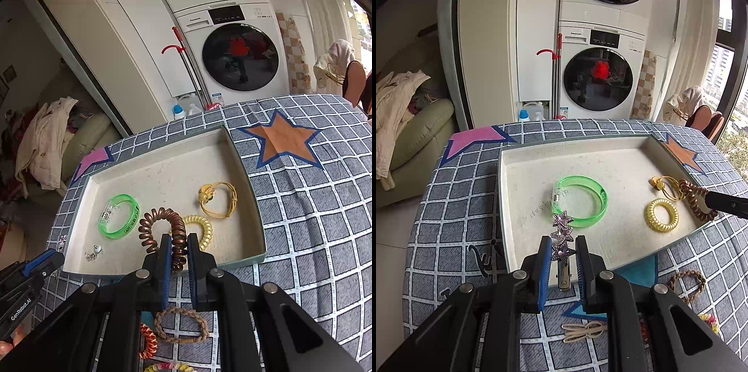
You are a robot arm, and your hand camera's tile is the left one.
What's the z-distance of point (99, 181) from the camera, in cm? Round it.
35 cm
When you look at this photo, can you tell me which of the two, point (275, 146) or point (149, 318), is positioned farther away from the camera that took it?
point (275, 146)
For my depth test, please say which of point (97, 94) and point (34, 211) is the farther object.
point (34, 211)
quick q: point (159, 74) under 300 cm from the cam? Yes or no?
yes
